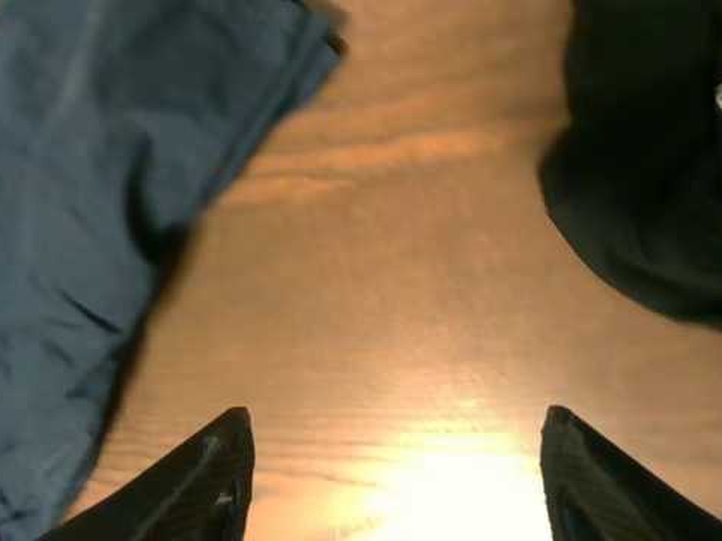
The surface at <640, 498> is how far from the camera, in cm?
roughly 6.3 centimeters
What is the distance between the camera and the surface at <640, 320>, in cm?
roughly 22.5 centimeters
Tell me the distance between the camera and the surface at <391, 373>. Use cm.
roughly 27.5 centimeters
What is the depth value of the surface at <274, 450>, in cm?
roughly 30.3 centimeters
I'd like the distance from the camera to the surface at <340, 287>. Use cm.
roughly 29.2 centimeters
